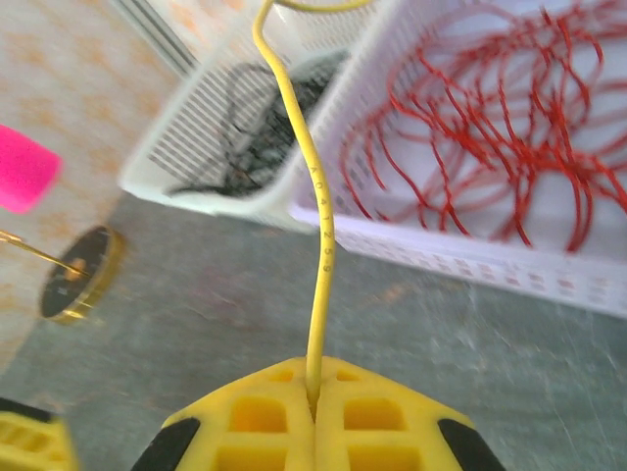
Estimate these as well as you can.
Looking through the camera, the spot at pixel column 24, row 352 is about 0.551 metres away.
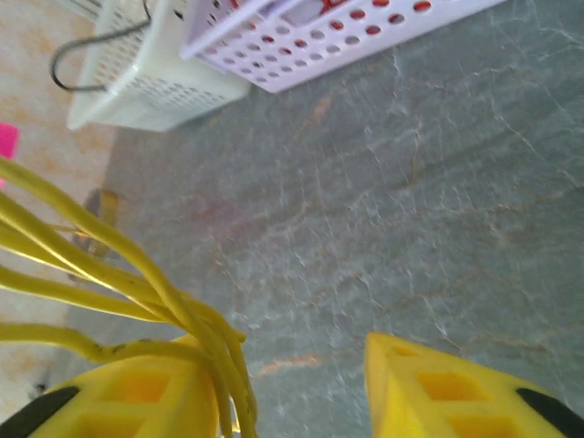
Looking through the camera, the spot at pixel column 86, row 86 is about 0.424 metres away.
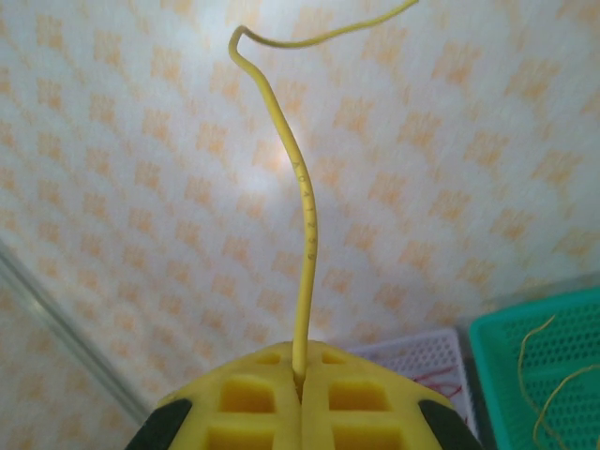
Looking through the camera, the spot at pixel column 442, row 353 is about 0.621 metres away.
